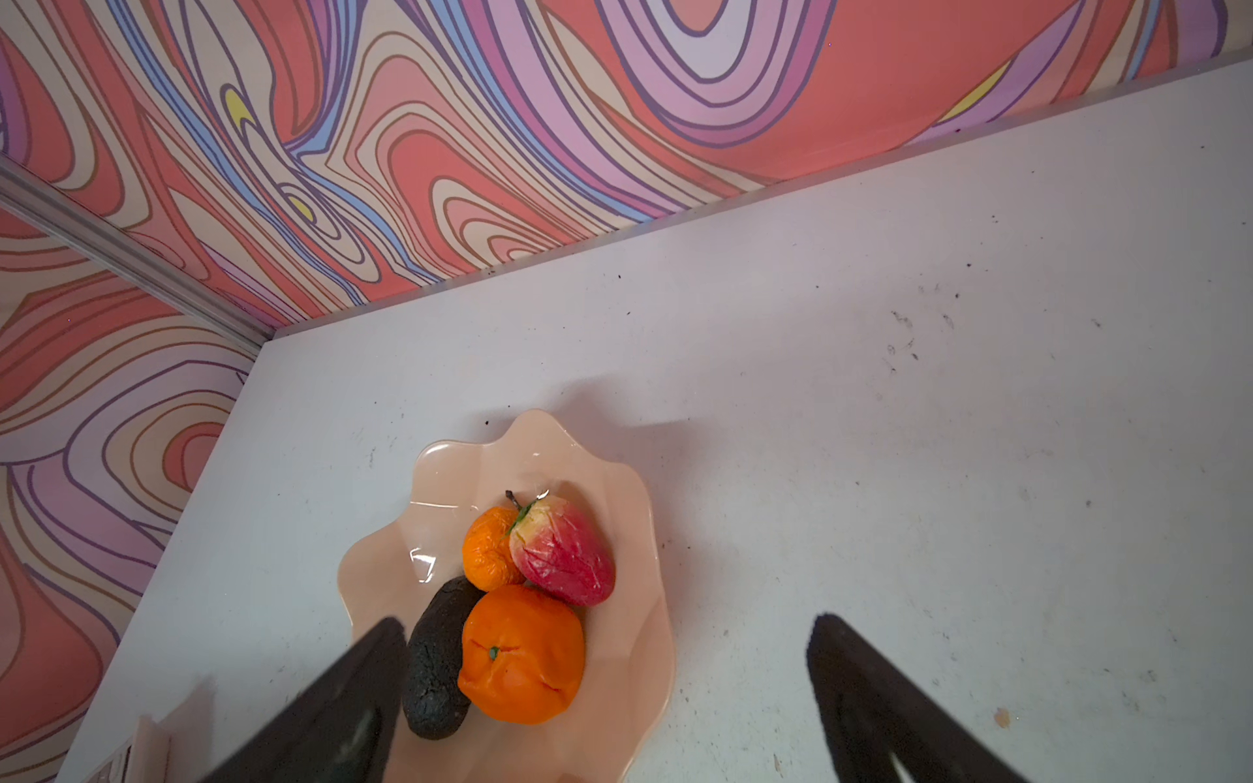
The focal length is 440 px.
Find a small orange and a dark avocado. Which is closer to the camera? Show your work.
Small orange: pixel (519, 678), depth ~ 24.2 cm
Dark avocado: pixel (437, 705), depth ~ 26.9 cm
Depths: 24.2 < 26.9
Answer: small orange
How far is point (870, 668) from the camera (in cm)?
7.5
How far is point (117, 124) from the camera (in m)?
0.453
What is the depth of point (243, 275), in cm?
61.9
